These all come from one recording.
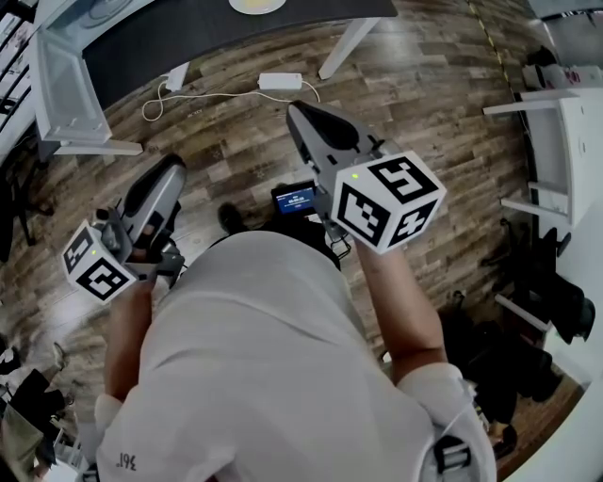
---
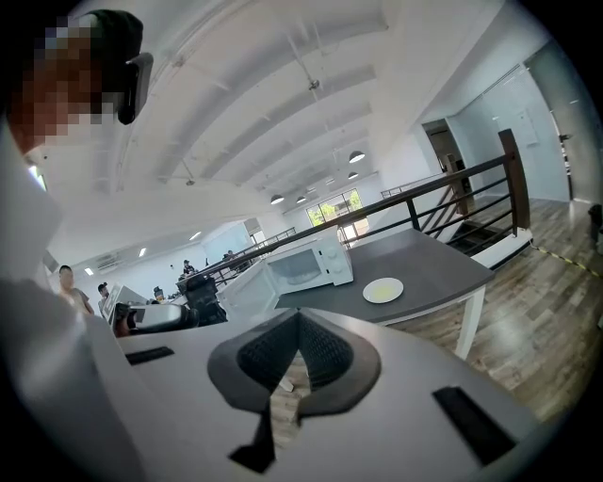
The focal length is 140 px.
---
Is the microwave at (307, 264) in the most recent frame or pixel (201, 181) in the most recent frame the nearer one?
For the microwave at (307, 264) in the most recent frame versus pixel (201, 181) in the most recent frame, closer to the camera is the microwave at (307, 264) in the most recent frame.
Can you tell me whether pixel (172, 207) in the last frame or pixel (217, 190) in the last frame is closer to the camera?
Of pixel (172, 207) in the last frame and pixel (217, 190) in the last frame, the camera is closer to pixel (172, 207) in the last frame.
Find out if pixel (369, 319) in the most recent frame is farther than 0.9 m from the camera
No
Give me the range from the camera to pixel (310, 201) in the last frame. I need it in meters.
The photo places pixel (310, 201) in the last frame at a depth of 6.51 m.
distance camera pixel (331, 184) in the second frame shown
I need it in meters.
The distance from the camera to pixel (331, 184) in the second frame shown is 6.42 m.
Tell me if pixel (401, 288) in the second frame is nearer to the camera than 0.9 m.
Yes
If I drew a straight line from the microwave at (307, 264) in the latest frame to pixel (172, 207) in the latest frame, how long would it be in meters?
A string stretched from the microwave at (307, 264) in the latest frame to pixel (172, 207) in the latest frame would measure 4.37 m.
